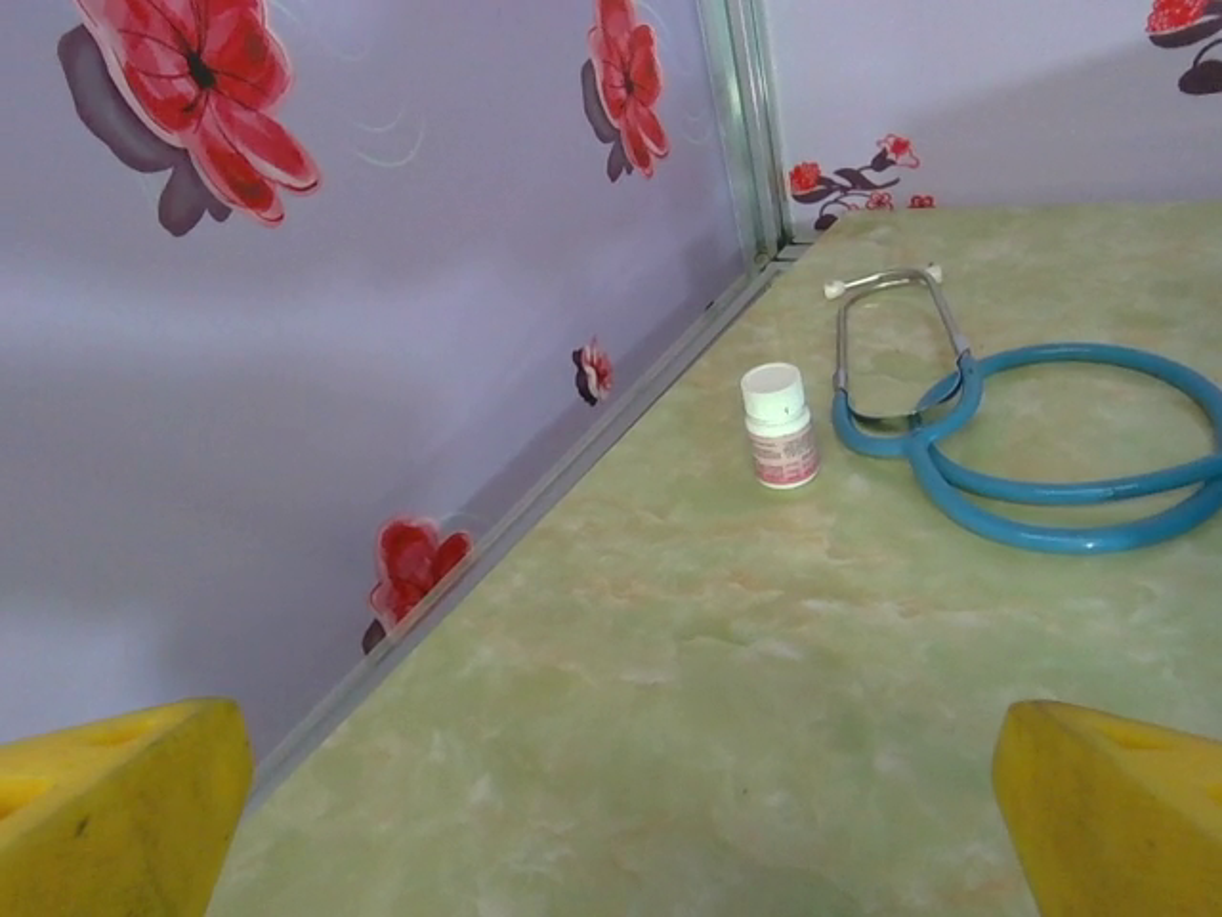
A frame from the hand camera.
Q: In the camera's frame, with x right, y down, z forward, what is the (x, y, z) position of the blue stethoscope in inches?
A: 5.1, -0.4, 12.7
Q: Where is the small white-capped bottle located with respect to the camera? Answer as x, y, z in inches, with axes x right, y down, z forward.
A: 2.7, -1.0, 12.3
